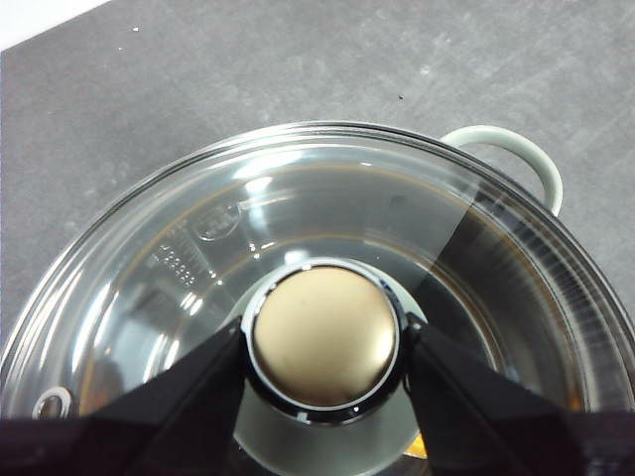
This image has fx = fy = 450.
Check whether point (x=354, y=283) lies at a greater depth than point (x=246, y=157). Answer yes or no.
No

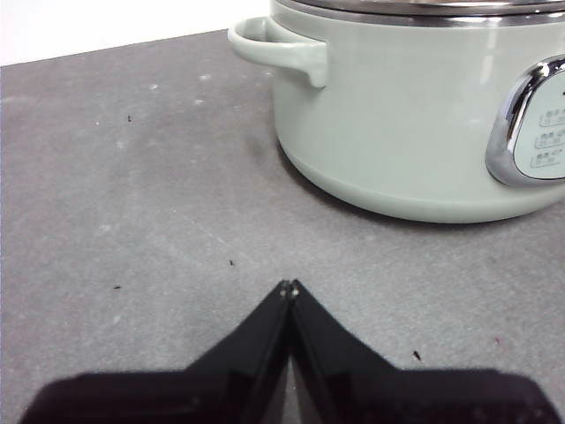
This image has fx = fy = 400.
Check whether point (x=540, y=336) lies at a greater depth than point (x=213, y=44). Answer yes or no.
No

